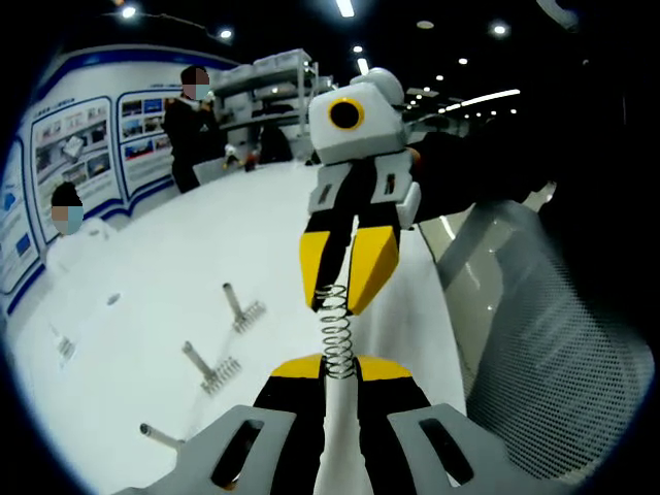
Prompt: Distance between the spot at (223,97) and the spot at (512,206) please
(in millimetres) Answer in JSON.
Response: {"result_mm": 3454}

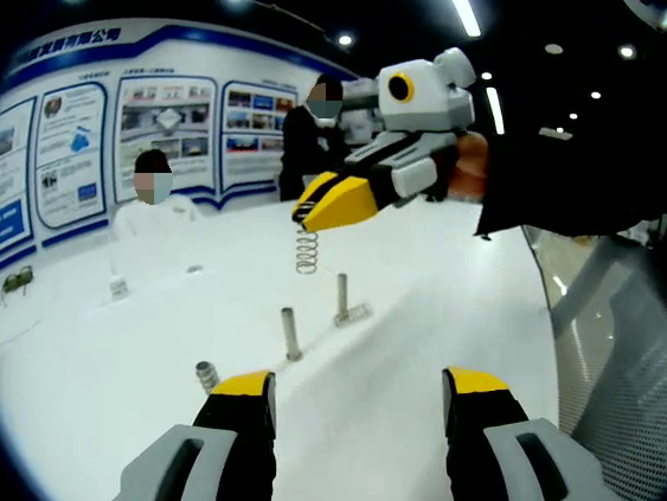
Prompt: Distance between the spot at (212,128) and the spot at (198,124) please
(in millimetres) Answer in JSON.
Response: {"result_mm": 151}

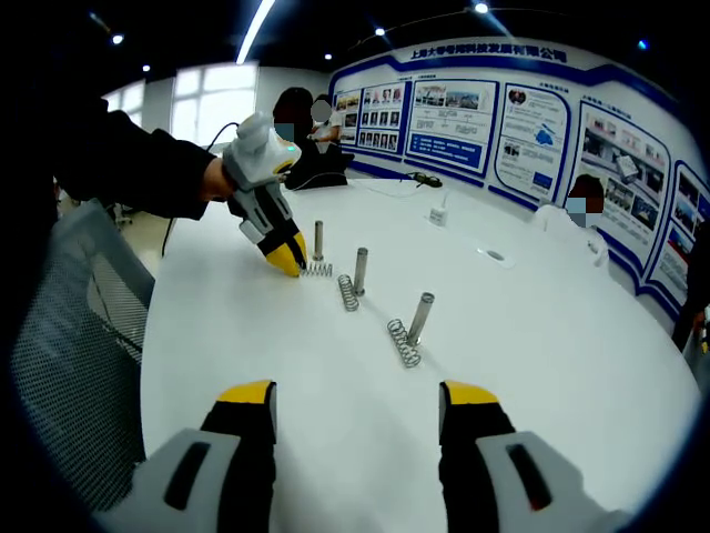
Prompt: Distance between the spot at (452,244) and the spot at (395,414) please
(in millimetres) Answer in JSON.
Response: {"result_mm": 370}

